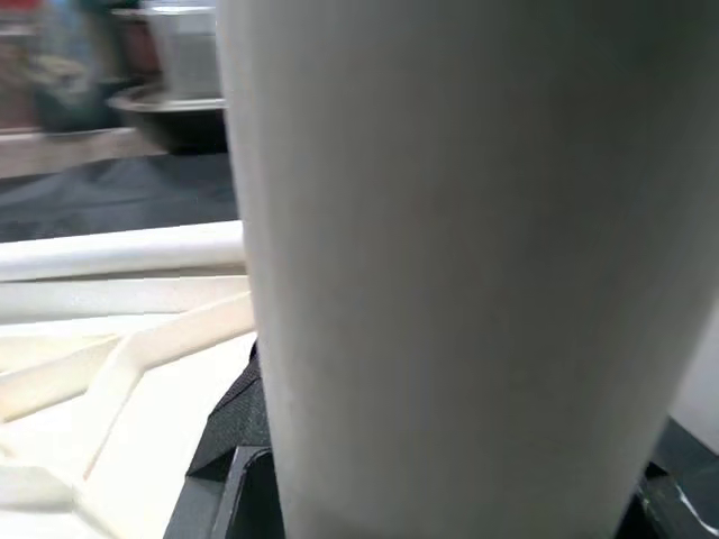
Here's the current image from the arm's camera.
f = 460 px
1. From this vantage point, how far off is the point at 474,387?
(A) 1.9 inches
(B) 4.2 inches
A
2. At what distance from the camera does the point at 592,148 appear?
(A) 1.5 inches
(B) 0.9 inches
A
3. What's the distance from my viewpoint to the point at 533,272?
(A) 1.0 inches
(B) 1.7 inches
B
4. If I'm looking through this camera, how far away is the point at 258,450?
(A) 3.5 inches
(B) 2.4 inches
B
